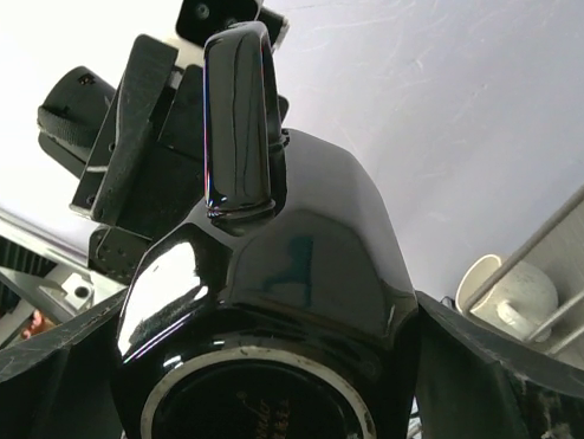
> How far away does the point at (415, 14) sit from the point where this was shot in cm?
The camera is 58 centimetres from the point at (415, 14).
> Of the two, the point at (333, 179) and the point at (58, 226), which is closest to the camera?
The nearer one is the point at (333, 179).
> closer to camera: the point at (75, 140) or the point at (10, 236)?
That's the point at (75, 140).
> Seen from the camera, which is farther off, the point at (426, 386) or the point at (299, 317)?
That's the point at (426, 386).
